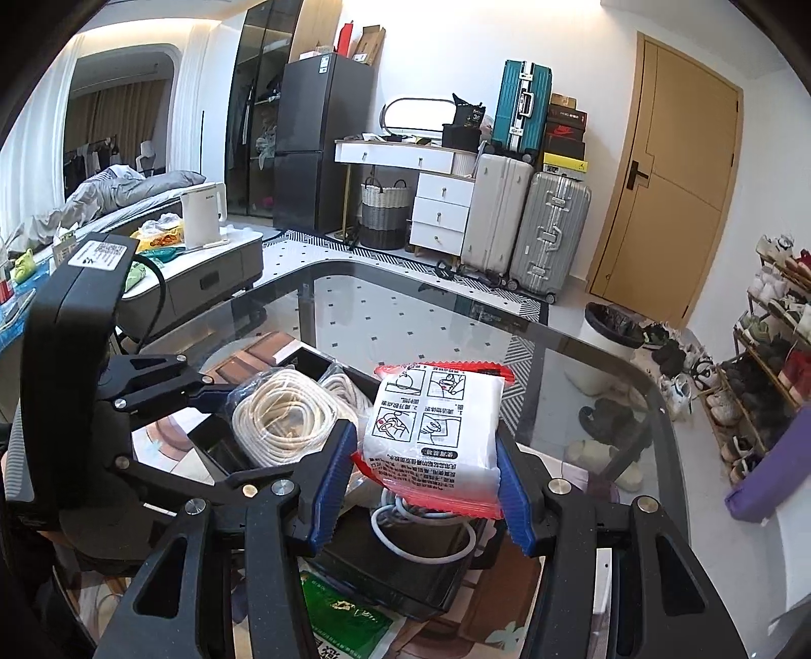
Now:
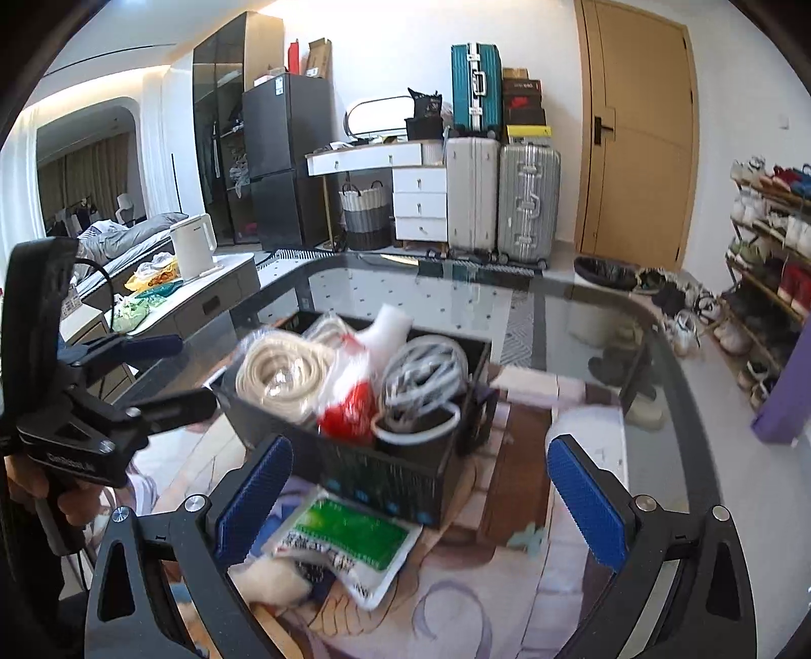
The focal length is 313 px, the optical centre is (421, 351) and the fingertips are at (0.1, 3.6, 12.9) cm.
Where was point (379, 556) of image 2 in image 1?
[361, 646]
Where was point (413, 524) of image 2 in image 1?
[397, 615]
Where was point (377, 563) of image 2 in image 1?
[359, 655]
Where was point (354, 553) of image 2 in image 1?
[336, 644]
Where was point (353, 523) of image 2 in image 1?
[337, 608]
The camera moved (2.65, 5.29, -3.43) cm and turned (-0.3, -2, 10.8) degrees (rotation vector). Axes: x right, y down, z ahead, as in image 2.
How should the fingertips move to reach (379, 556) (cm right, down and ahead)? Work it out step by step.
Match in image 1: (361, 646)
Lens distortion: too large to triangulate
Depth: about 15.0 cm
Right of the camera: about -2.4 cm
Down from the camera: about 11.8 cm
Offset = (right, down, depth) - fingertips = (-2.4, 11.8, 15.0) - (0.1, 3.6, 12.9) = (-2.5, 8.2, 2.1) cm
Is that point where the fingertips would close? no
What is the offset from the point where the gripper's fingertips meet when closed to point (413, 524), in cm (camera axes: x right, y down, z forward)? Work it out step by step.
Match in image 1: (397, 615)
Lens distortion: too large to triangulate
Depth: about 17.9 cm
Right of the camera: about -0.5 cm
Down from the camera: about 11.2 cm
Offset = (right, down, depth) - fingertips = (-0.5, 11.2, 17.9) - (0.1, 3.6, 12.9) = (-0.6, 7.6, 5.0) cm
Is that point where the fingertips would close? no
